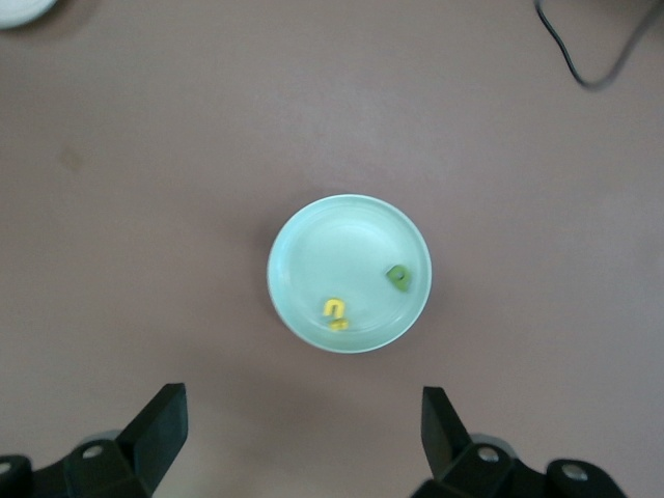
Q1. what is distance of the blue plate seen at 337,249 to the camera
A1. 19.8 inches.

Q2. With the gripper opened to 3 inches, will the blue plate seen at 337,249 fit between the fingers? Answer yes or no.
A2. No.

